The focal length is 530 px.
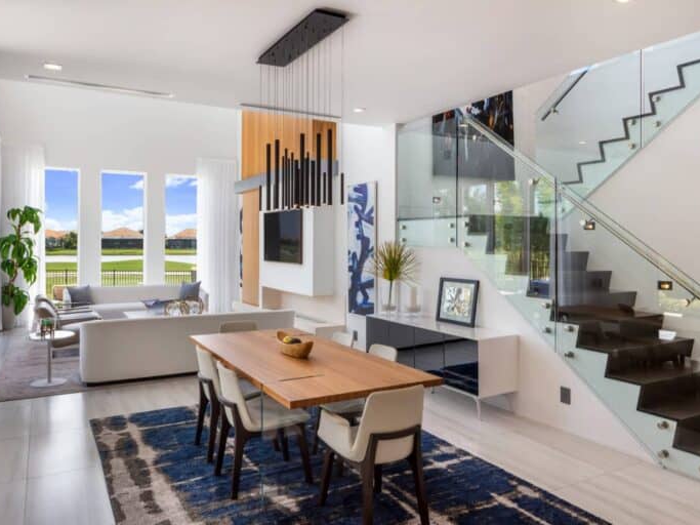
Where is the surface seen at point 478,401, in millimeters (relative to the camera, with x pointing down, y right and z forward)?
(1192, 1100, 4517)

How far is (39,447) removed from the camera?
12.6 feet

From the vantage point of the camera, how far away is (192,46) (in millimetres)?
3585

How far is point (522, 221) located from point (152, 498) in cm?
344

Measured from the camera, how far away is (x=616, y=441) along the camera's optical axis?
3.91 metres

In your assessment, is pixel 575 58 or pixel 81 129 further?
pixel 81 129

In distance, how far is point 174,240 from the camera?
10879 mm

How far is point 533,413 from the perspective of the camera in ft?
15.0

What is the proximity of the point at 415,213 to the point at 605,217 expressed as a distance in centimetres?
206

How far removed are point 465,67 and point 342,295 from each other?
3913 millimetres

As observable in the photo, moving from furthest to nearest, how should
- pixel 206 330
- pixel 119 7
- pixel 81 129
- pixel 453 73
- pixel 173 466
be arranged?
1. pixel 81 129
2. pixel 206 330
3. pixel 453 73
4. pixel 173 466
5. pixel 119 7

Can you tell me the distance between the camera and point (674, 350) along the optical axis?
3.62m

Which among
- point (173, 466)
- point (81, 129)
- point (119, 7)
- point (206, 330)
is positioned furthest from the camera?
point (81, 129)

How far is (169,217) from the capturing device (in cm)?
1086

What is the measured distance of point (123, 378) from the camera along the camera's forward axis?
5.53 metres

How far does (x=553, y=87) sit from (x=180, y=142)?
7688 millimetres

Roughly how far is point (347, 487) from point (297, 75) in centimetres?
310

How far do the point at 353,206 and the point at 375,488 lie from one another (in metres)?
4.16

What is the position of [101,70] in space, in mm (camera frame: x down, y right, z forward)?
(-1521, -1963, 4158)

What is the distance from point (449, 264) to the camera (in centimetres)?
548

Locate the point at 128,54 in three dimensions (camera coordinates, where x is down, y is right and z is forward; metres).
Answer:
(-1.49, -1.59, 3.77)

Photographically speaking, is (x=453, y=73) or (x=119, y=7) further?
(x=453, y=73)

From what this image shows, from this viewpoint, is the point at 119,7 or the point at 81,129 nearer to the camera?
the point at 119,7
